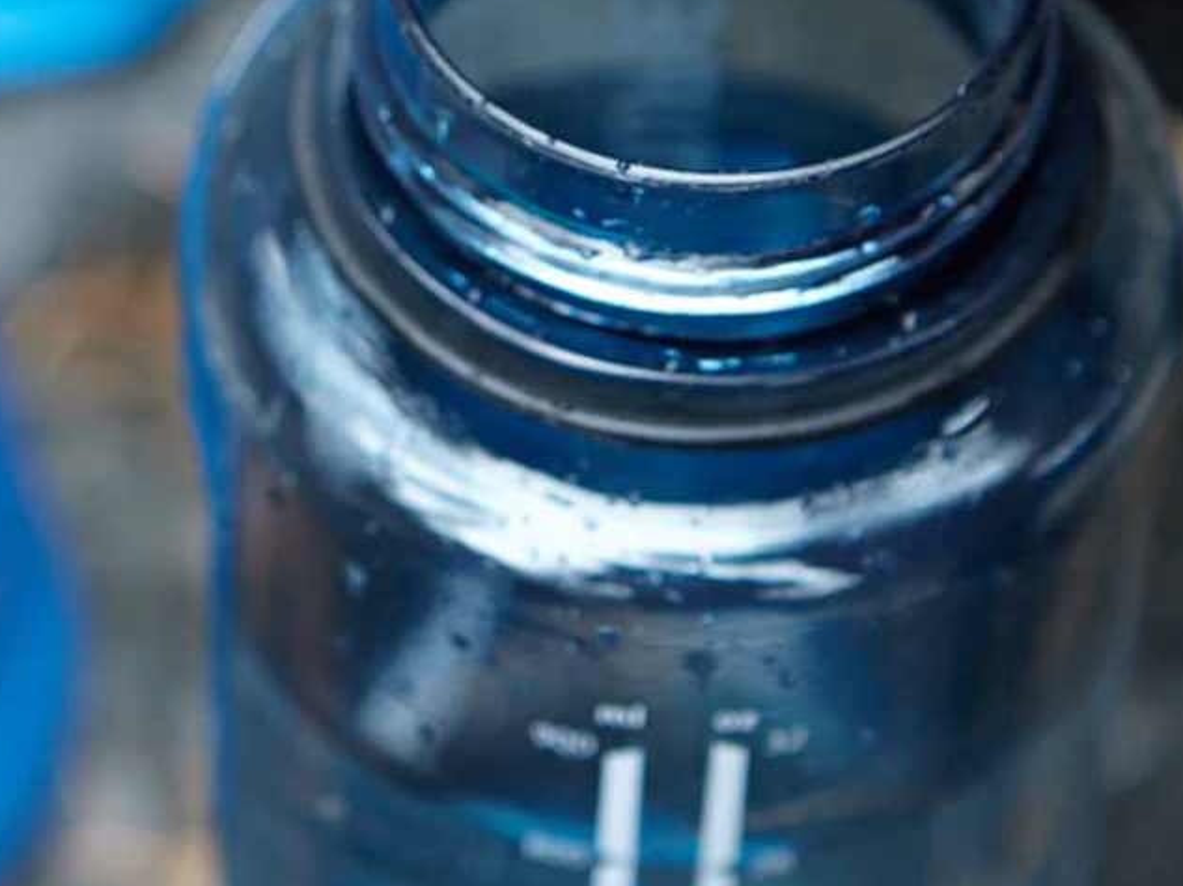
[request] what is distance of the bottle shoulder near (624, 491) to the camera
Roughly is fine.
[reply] 31 cm
